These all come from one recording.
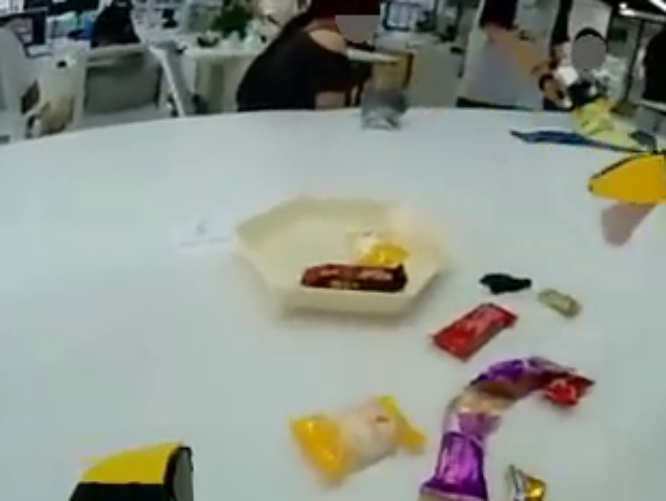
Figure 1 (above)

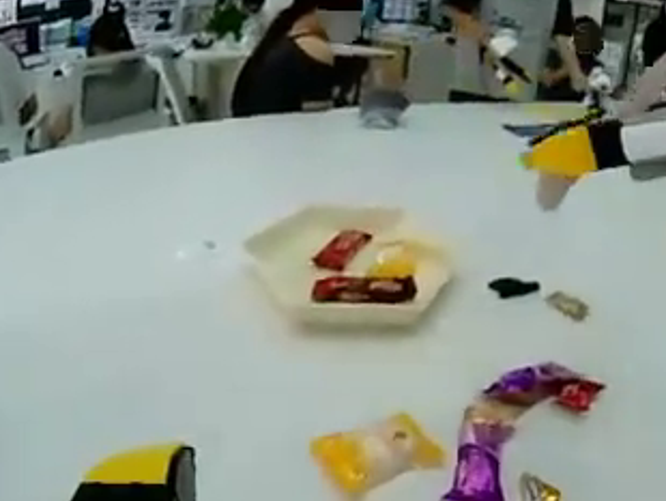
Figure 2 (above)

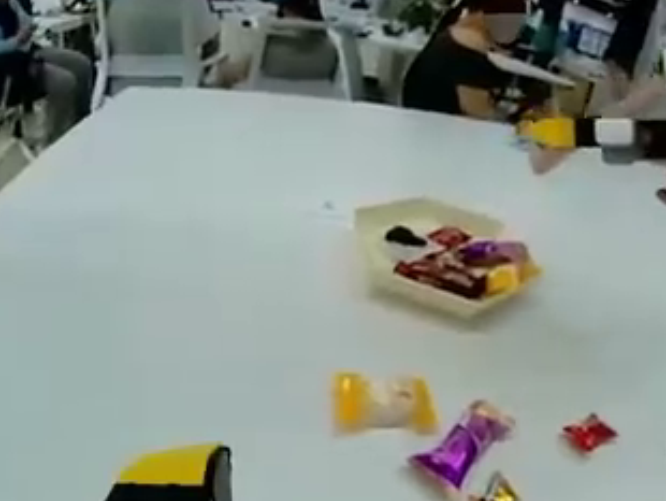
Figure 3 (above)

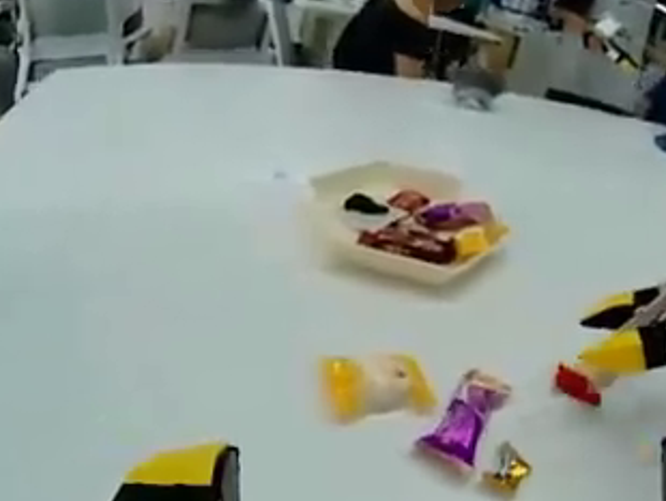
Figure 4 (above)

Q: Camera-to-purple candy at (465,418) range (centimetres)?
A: 27 centimetres
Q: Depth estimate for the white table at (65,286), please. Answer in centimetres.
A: 35 centimetres
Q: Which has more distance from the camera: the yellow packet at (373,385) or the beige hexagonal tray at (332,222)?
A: the beige hexagonal tray
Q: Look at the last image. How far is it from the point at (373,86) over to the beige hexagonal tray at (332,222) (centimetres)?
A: 62 centimetres
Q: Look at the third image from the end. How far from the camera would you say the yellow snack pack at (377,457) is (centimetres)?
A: 26 centimetres
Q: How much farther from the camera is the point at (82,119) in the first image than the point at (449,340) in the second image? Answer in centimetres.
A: 118 centimetres
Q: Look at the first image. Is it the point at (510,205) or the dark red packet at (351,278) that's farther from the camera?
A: the point at (510,205)
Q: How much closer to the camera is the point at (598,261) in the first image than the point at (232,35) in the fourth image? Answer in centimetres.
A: 117 centimetres
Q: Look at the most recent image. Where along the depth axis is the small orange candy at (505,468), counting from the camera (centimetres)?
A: 25 centimetres
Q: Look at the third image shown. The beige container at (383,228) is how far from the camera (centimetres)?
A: 53 centimetres
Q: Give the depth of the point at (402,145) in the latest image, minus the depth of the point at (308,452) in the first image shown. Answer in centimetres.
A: 45 centimetres
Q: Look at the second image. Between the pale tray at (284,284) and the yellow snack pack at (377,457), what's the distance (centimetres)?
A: 21 centimetres
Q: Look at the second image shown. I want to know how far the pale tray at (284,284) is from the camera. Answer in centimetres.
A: 44 centimetres
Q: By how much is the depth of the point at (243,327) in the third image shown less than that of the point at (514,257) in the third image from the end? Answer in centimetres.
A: 11 centimetres
